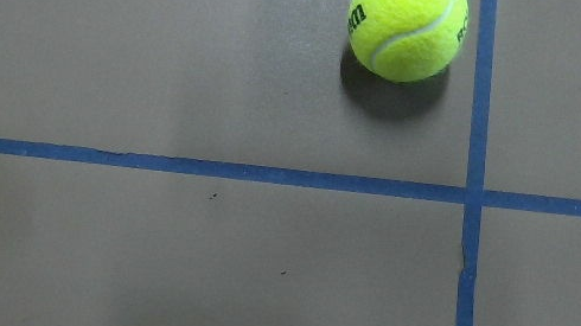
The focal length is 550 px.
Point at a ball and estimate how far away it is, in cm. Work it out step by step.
Position in the image: (407, 12)
Edges: (348, 20), (467, 20)
Span in the image = 467 − 348 = 119 px
Physical span ≈ 6.4 cm
Distance = focal length × physical span / span in the image = 550 × 6.4 / 119 = 29.6 cm
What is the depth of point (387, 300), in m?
0.33
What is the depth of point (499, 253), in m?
0.33
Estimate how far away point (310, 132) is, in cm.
34.9
